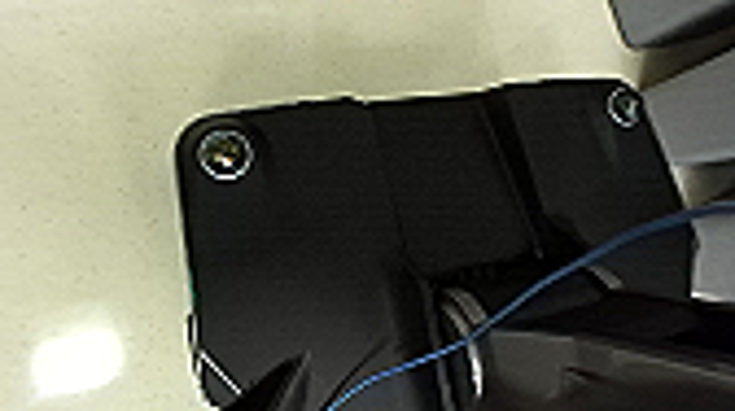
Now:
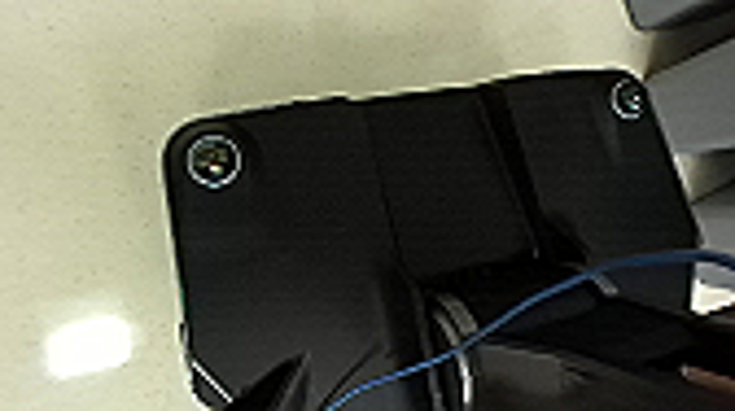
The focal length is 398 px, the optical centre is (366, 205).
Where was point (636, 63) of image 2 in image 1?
[629, 77]
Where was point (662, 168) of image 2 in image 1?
[658, 173]
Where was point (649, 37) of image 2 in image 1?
[640, 54]
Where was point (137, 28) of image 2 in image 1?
[147, 33]
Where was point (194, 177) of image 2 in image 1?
[206, 169]
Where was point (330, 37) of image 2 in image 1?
[334, 46]
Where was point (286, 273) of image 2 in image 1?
[295, 266]
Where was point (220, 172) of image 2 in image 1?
[232, 165]
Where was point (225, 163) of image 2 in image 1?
[237, 157]
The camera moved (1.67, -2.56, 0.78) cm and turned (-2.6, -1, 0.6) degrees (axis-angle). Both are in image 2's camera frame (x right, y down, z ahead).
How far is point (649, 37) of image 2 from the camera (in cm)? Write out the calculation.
In image 1: (640, 54)
Lens distortion: small
Without the rotation = (640, 54) rotated by (2.6, 1, -0.6) degrees = (654, 28)
Disparity in y = 28 − 37 = -9 px, too small to triangulate
Depth by eye ≈ 94.5 cm
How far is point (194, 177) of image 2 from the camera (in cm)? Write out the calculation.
In image 1: (206, 169)
Lens distortion: small
Without the rotation = (206, 169) rotated by (2.6, 1, -0.6) degrees = (213, 153)
Disparity in y = 153 − 177 = -24 px
Pixels from centre = 153 − 205 = -52 px
Depth = (focal length × move down − pixels from centre × move ahead) ÷ disparity = (398 × (-2.56) − (-52) × 0.78) ÷ (-24) = (-1018.88 − (-40.56)) ÷ (-24) = -978.32 ÷ (-24) = 40.8 cm
